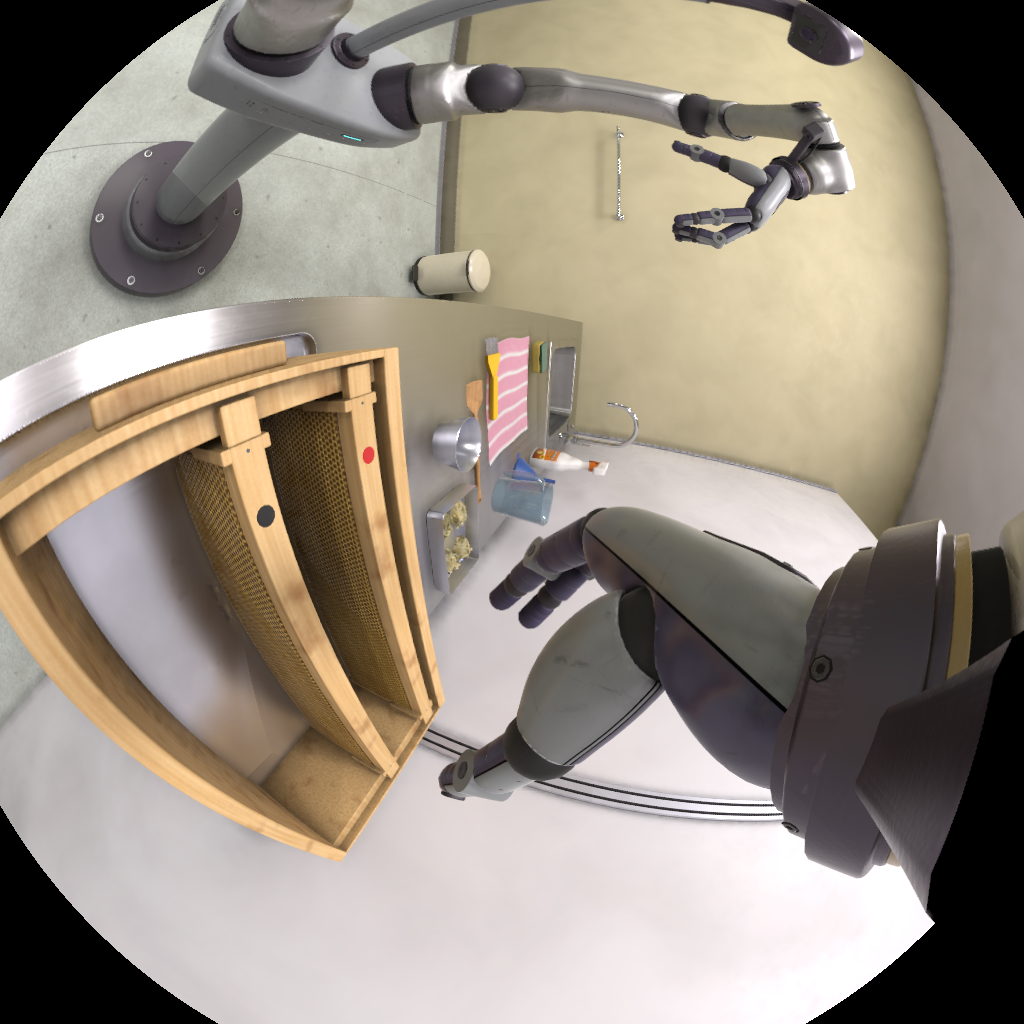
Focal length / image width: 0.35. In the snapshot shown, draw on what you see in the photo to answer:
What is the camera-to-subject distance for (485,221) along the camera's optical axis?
1.59 m

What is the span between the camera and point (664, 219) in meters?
1.29

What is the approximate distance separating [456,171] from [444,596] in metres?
2.38

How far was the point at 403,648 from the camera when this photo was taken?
14.40 inches

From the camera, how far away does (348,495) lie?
0.27 metres

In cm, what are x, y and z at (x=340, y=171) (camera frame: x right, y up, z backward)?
(-74.3, 147.4, -90.0)

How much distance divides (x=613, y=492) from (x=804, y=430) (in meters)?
1.34

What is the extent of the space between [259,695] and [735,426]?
2.18 m

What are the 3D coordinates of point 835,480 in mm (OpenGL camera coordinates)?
(1964, 191, -1523)

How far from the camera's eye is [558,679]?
79 millimetres

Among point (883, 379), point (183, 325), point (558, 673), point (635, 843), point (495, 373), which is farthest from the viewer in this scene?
point (883, 379)

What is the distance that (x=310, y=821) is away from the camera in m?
0.28

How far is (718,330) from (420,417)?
172.8cm

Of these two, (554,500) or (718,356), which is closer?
(554,500)

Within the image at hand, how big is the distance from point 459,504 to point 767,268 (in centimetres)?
195.8

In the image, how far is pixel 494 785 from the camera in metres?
0.10

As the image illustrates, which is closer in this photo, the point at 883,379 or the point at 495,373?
the point at 495,373

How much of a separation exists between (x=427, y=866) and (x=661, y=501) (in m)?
1.31

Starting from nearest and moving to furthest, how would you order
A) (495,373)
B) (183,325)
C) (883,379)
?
(183,325) → (495,373) → (883,379)

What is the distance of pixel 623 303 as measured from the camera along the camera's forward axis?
160.3cm

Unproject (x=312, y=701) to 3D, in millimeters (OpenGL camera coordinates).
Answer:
(-211, -201, -299)

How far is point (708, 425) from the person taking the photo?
1735mm

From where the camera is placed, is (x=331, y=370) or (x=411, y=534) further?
(x=411, y=534)
